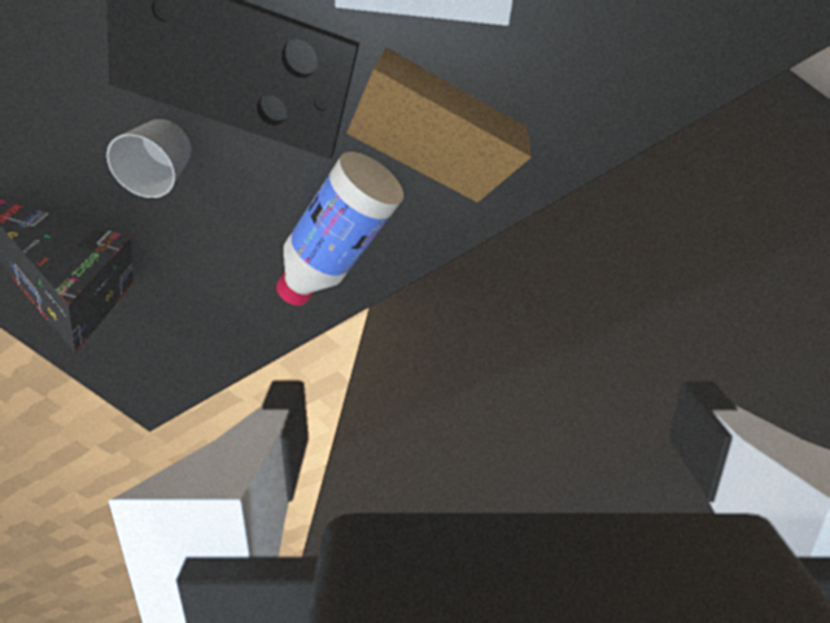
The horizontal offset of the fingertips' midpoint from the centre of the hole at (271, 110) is 16.1 cm.
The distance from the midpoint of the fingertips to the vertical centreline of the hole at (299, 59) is 13.3 cm.
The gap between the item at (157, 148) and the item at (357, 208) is 9.4 cm.
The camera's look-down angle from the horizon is 51°.
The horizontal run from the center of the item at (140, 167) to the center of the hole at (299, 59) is 13.9 cm.
